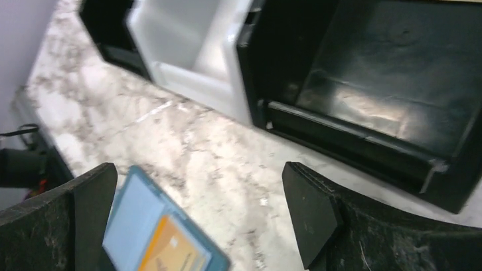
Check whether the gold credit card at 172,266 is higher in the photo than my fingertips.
No.
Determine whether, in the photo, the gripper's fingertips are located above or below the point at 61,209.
In the photo, the gripper's fingertips are above the point at 61,209.
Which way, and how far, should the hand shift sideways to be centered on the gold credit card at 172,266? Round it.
Something like 3 centimeters to the left.
